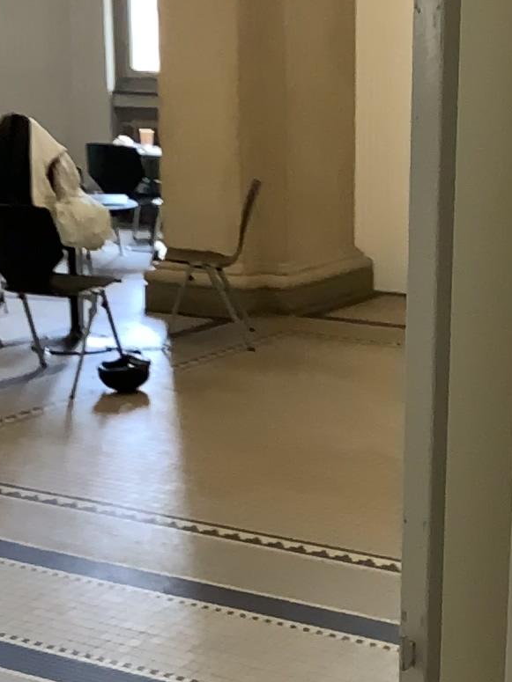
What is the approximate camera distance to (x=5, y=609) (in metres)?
3.87

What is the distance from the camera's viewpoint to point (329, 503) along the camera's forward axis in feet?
15.2

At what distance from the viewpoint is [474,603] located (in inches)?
44.2

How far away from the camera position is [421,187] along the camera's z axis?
38.8 inches

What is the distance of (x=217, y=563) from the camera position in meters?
4.17

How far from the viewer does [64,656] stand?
356 centimetres

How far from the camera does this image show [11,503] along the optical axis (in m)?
4.72
